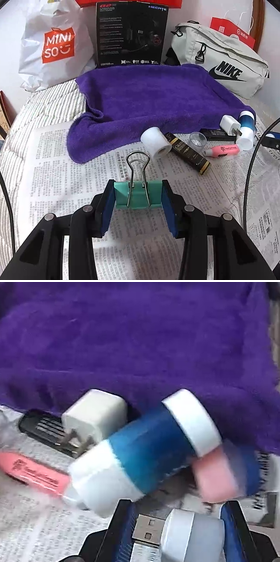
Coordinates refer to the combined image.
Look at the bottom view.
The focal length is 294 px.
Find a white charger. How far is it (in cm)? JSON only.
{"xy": [93, 420], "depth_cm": 15.7}
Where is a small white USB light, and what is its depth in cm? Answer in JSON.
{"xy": [189, 539], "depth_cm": 10.1}
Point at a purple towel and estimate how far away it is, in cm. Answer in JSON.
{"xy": [120, 333], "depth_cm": 25.5}
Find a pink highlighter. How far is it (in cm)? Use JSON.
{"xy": [34, 474], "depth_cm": 16.5}
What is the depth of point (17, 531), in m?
0.153
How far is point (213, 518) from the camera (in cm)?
10.8
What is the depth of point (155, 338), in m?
0.248
